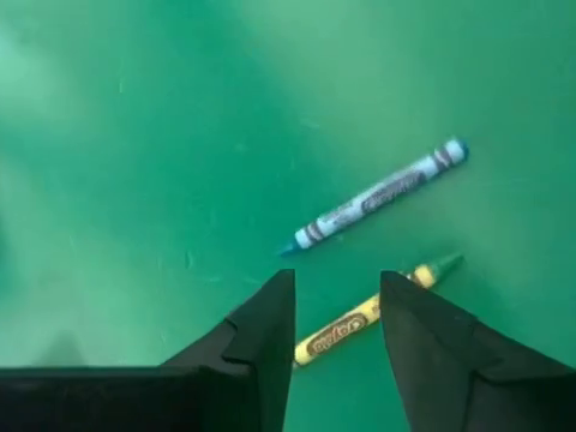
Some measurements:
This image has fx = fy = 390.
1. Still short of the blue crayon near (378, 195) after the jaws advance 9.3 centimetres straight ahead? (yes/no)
No
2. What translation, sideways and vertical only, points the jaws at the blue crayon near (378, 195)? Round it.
2 centimetres to the right, 1 centimetre up
